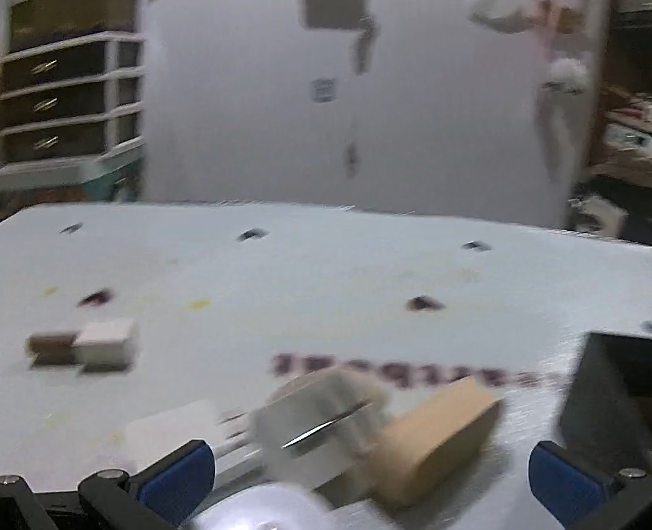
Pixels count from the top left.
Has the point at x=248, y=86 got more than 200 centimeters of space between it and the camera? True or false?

False

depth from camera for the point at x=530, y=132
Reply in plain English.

In camera coordinates, the point at x=530, y=132 has a depth of 107.1 centimeters.

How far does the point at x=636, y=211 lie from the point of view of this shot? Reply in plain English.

The z-distance from the camera to the point at x=636, y=211 is 101.6 centimeters.

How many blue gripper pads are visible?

There are two blue gripper pads.

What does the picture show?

A robot gripper with blue pads reaches over a marked white table holding a tan block, a dark box and some pale objects, with a drawer unit and a pale wall behind.

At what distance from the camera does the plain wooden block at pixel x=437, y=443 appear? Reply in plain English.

The z-distance from the camera to the plain wooden block at pixel x=437, y=443 is 19.5 centimeters.

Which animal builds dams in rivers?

The beaver.

